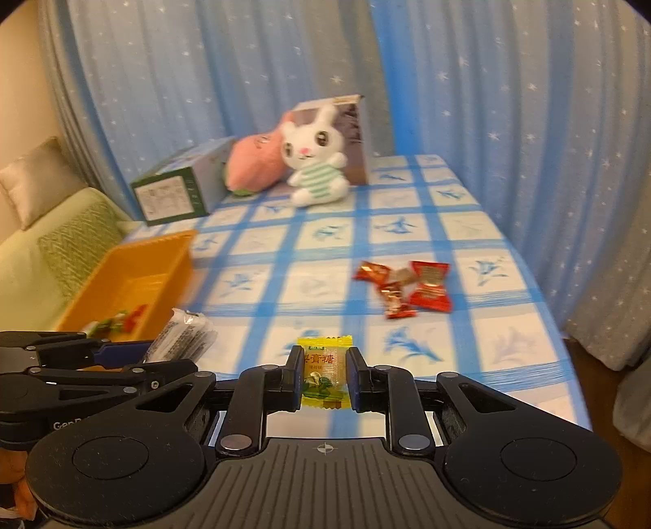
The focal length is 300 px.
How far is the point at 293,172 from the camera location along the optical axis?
72.7 centimetres

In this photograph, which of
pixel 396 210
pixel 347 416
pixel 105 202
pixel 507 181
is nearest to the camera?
pixel 347 416

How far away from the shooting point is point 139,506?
0.034 meters

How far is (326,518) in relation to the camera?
0.125 feet

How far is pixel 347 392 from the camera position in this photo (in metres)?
0.129

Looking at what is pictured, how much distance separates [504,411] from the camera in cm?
6.2

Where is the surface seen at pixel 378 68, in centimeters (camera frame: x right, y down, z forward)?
(13.6, -53.2, 61.8)

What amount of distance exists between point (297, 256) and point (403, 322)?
20.4 centimetres

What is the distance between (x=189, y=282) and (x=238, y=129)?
67.0cm

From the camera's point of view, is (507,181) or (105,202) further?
(105,202)

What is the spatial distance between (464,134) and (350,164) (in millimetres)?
341

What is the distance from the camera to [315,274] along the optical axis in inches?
16.84

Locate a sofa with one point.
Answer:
(60, 227)

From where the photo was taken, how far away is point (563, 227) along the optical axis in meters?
0.698

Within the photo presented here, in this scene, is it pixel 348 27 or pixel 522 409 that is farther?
pixel 348 27

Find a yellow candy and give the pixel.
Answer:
[326,376]

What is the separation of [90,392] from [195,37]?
1052 millimetres

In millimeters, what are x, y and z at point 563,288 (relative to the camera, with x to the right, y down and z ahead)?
(837, 23, 824)

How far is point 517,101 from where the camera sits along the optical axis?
0.529 metres
